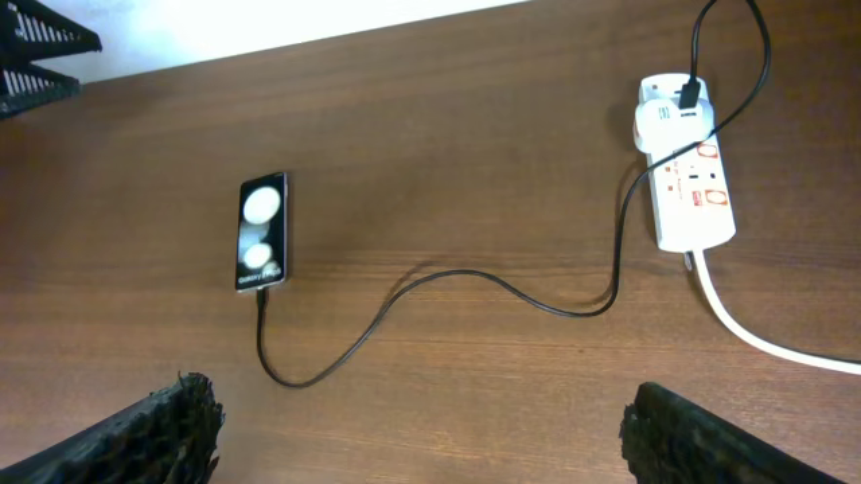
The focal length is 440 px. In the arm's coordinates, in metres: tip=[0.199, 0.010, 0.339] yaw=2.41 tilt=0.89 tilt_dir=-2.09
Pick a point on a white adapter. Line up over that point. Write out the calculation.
White adapter: pixel (694, 223)
Where the gripper would land: (520, 433)
Offset right in the image ≈ 0.180 m
Offset up in the image ≈ 0.183 m
Image right, in the arm's axes = (cos(yaw), sin(yaw)) = (cos(2.41), sin(2.41)) = (-0.744, 0.668)
Image up, in the arm's axes = (-sin(yaw), cos(yaw)) = (-0.668, -0.744)
Move = offset right × image right + offset up × image up = 0.180 × (-0.744, 0.668) + 0.183 × (-0.668, -0.744) = (-0.256, -0.016) m
Target = tip + move = (0.199, 0.010) + (-0.256, -0.016) = (-0.057, -0.006) m
Length of the move = √((-0.256)² + (-0.016)²) = 0.256 m
Lined up already (within 0.02 m)? 0.256 ≥ 0.02, so no
